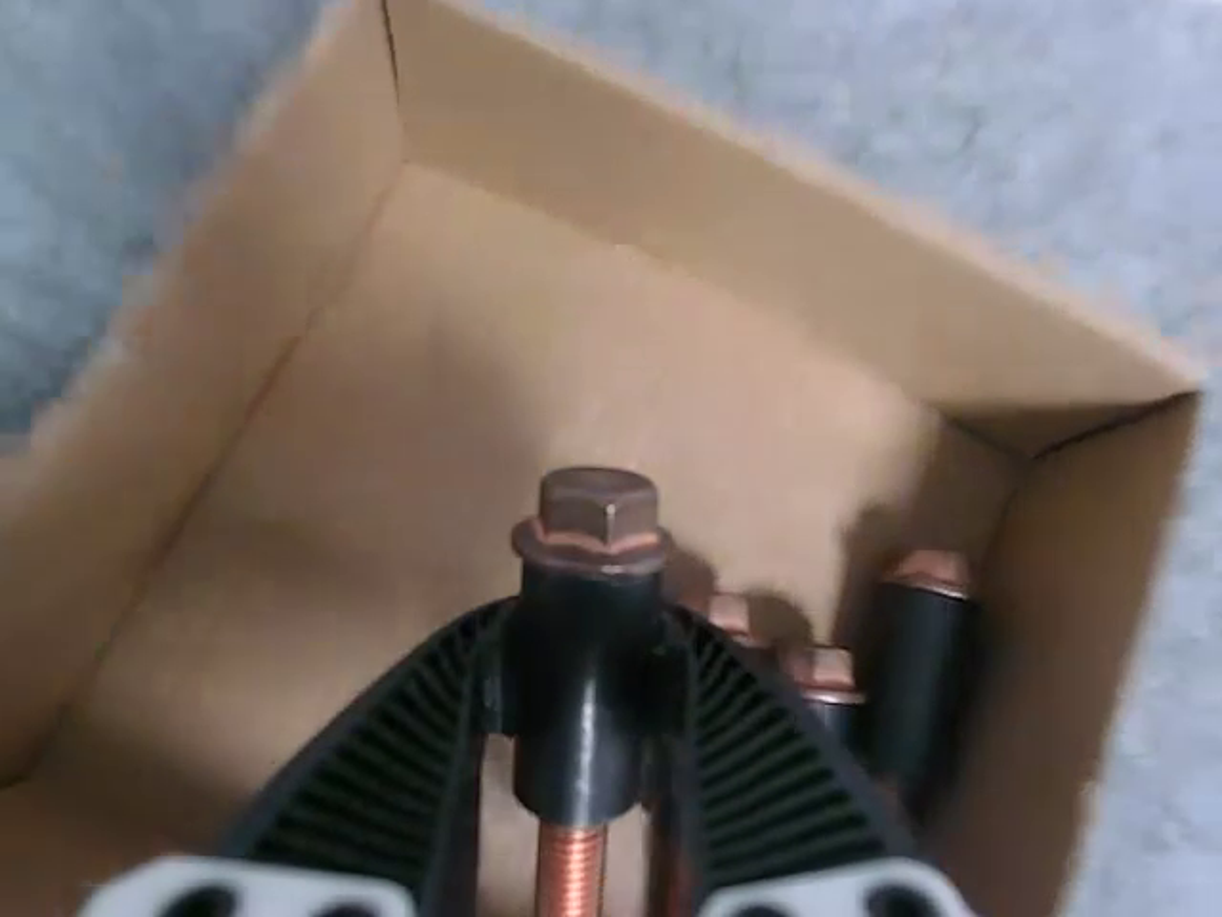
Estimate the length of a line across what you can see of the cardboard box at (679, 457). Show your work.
Physical size: about 17.8 cm
Opposite edges: (12, 457), (1184, 457)
Size in the image = 1184 - 12 = 1172 px
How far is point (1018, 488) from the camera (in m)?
0.19
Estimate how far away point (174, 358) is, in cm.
13.4
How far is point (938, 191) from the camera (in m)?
0.21
